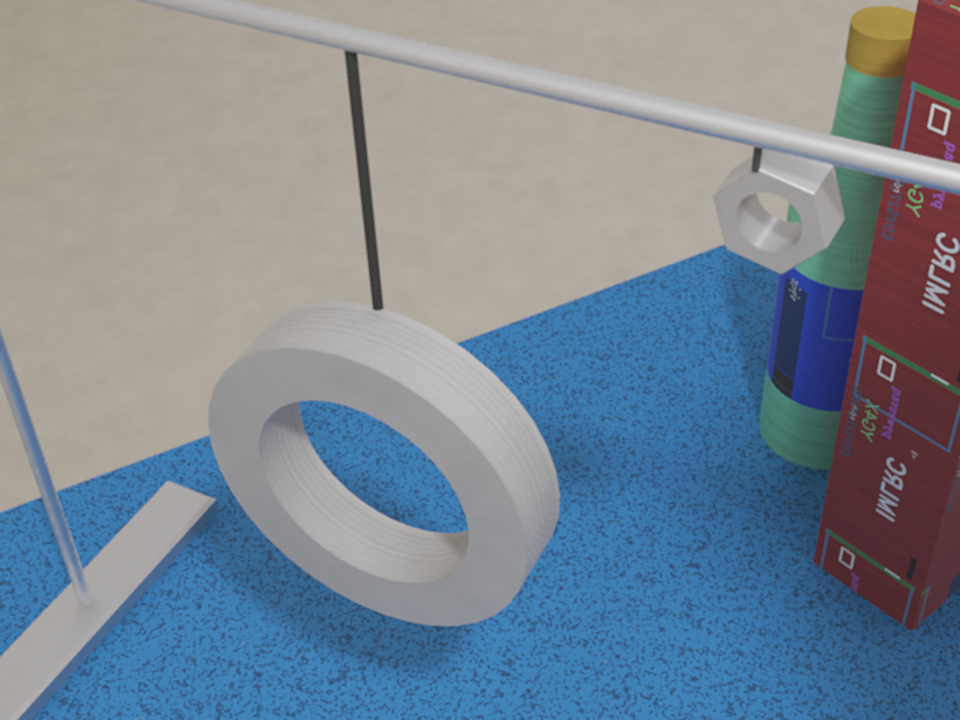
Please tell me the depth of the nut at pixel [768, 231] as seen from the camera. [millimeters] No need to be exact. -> approx. 337 mm
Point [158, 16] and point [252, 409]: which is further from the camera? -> point [158, 16]
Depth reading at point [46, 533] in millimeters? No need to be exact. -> approx. 681 mm
